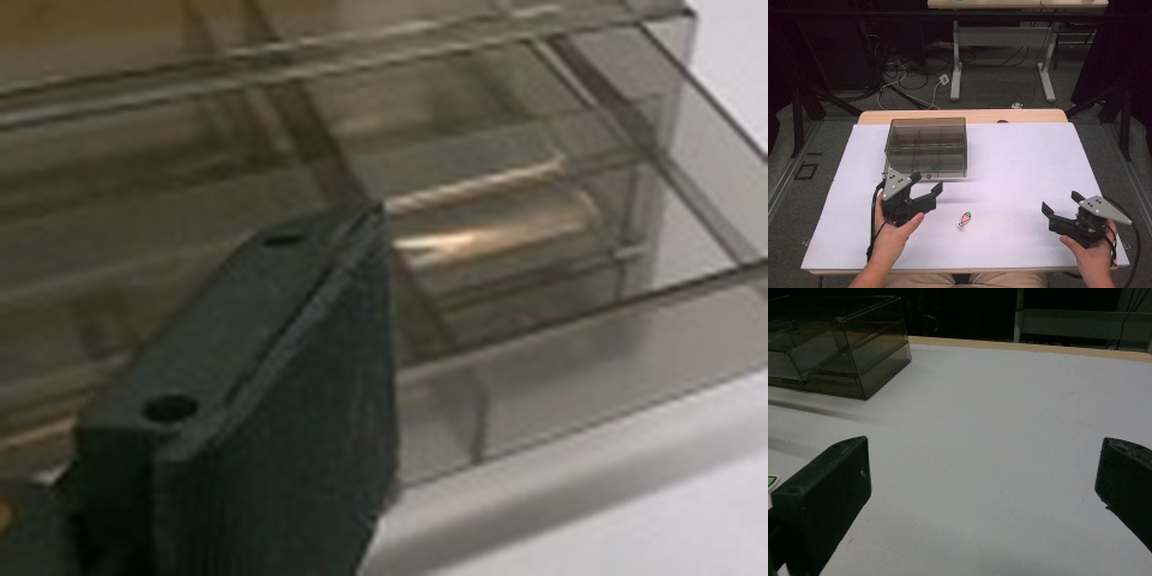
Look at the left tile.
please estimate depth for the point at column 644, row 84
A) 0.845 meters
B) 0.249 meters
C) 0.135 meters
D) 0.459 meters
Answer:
B)
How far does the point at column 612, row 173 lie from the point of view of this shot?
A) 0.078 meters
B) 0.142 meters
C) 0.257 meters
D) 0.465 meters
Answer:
C)
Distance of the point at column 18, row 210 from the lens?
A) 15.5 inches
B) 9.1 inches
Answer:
B)
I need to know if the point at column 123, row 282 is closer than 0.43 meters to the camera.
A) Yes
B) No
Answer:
A)
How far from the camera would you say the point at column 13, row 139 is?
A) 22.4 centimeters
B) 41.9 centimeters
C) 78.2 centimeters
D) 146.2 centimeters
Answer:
A)
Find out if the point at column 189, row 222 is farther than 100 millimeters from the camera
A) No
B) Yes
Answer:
B)
